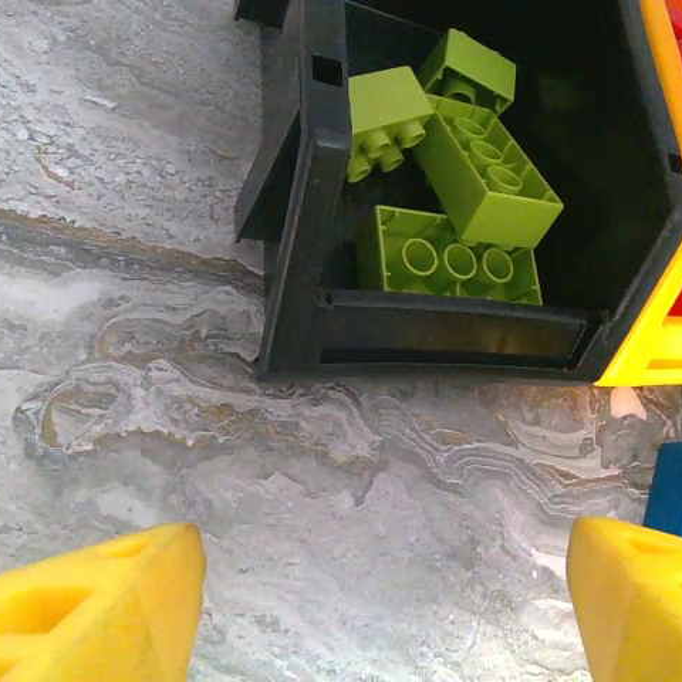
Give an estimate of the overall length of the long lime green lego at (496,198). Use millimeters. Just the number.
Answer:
57
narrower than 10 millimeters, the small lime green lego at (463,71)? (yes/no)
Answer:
No
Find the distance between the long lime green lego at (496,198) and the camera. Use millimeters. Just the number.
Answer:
173
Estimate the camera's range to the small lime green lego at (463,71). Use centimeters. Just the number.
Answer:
20.4
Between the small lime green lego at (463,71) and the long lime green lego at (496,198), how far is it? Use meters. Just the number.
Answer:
0.064
